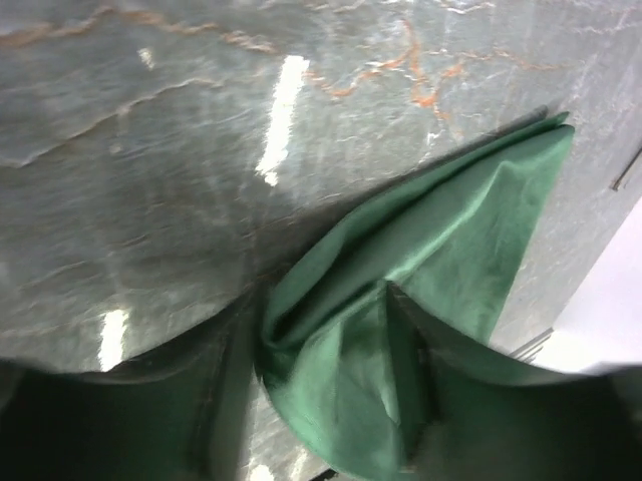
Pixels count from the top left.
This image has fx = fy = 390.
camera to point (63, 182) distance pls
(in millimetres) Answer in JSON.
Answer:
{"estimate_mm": 94}
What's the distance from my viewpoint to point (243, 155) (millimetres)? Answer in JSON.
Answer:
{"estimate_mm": 121}
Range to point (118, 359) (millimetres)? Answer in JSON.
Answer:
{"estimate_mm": 131}
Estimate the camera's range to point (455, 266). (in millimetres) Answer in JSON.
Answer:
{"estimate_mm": 244}
